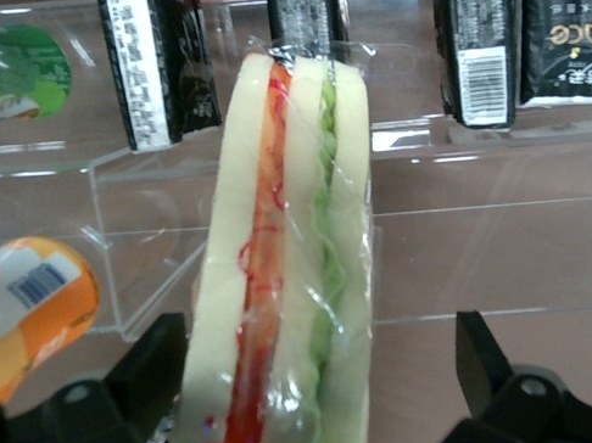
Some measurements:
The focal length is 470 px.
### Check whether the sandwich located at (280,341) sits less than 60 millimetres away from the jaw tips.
yes

